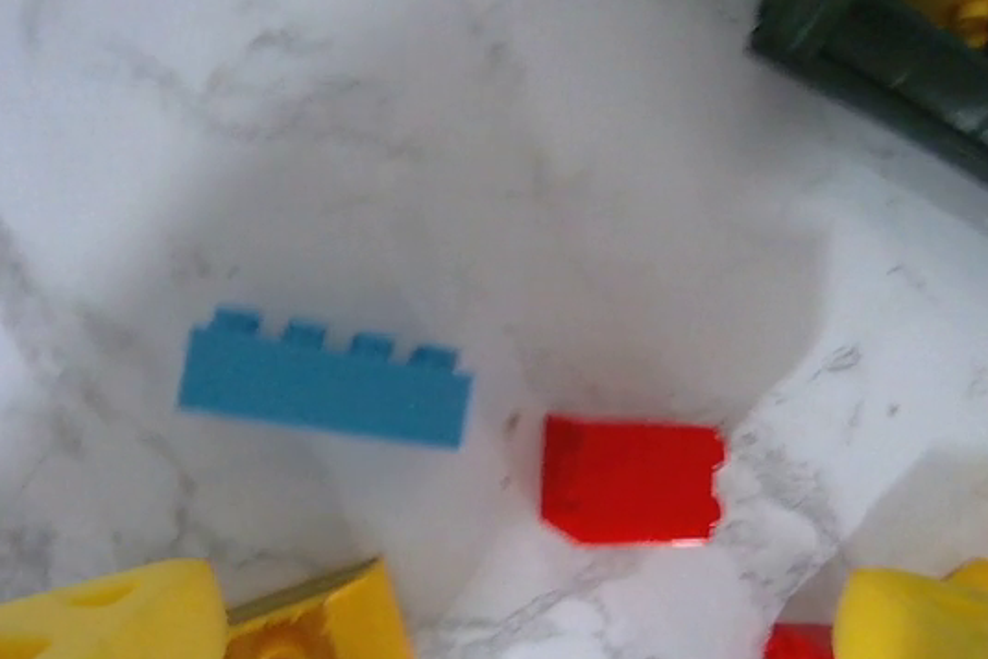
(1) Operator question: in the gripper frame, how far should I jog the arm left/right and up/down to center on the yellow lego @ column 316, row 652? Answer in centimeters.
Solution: Left: 5.2 cm / down: 7.1 cm
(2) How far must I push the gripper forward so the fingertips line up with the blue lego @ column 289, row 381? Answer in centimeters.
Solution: ~7.0 cm
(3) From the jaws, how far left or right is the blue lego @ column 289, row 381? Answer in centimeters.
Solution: Left: 5.4 cm
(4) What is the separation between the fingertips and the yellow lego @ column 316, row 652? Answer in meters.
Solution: ~0.101 m
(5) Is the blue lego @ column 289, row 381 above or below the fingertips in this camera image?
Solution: Above
